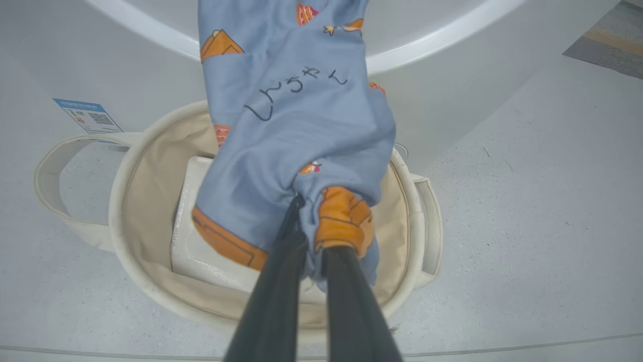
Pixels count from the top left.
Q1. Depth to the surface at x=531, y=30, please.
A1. 212 millimeters from the camera.

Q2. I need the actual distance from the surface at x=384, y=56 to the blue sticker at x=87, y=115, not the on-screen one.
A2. It's about 423 millimeters.

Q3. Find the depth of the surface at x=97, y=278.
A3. 370 millimeters from the camera.

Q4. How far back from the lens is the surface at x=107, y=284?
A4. Roughly 370 millimeters from the viewpoint.

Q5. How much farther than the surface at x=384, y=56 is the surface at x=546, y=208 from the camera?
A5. Approximately 330 millimeters.

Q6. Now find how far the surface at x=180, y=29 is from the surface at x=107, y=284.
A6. It comes to 391 millimeters.

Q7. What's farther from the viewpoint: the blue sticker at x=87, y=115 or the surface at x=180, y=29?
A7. I think the blue sticker at x=87, y=115.

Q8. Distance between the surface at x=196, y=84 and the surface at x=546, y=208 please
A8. Roughly 792 millimeters.

